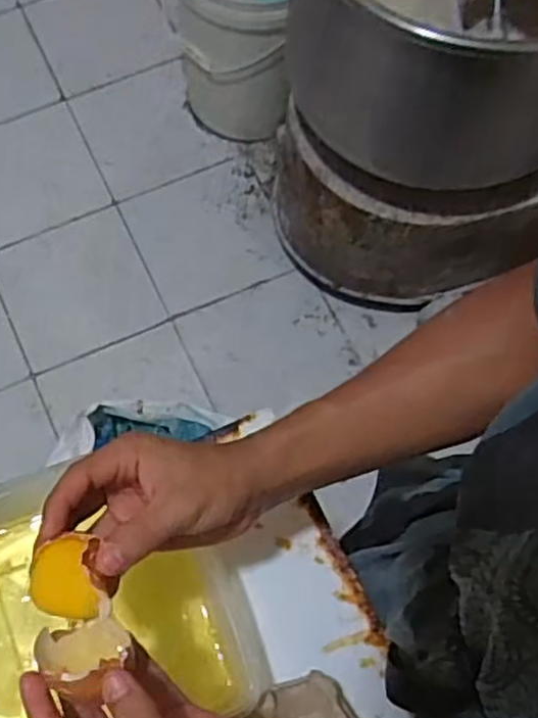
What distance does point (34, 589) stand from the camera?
0.35 metres

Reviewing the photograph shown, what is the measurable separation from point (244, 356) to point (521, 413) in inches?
43.35

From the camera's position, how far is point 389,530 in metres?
0.59

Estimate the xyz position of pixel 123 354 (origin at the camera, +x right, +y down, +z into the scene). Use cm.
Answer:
(-28.6, -0.4, 144.4)

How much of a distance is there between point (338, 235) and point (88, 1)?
0.89m

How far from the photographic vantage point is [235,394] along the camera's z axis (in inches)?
56.72

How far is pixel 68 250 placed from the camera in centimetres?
152.8

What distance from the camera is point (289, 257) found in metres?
1.55

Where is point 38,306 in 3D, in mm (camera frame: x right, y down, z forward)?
(-470, -102, 1499)

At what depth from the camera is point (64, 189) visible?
5.037 ft

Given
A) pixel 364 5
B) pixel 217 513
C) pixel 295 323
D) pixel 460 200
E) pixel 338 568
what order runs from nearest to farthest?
pixel 217 513
pixel 338 568
pixel 364 5
pixel 460 200
pixel 295 323

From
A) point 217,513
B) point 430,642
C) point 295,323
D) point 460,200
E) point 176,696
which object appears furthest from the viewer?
point 295,323

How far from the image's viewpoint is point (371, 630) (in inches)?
21.19

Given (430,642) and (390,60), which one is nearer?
(430,642)

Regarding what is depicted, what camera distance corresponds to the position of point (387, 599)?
0.54 m

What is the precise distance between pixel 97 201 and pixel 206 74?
0.32 m

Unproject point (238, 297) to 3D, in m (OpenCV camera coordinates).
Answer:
(-0.067, -0.115, 1.525)

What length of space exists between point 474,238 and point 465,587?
989 millimetres

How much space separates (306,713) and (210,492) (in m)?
0.20

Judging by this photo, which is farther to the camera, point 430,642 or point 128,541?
point 430,642

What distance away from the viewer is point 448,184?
3.746ft

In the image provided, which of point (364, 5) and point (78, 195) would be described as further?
point (78, 195)

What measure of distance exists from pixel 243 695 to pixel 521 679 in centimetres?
21.4
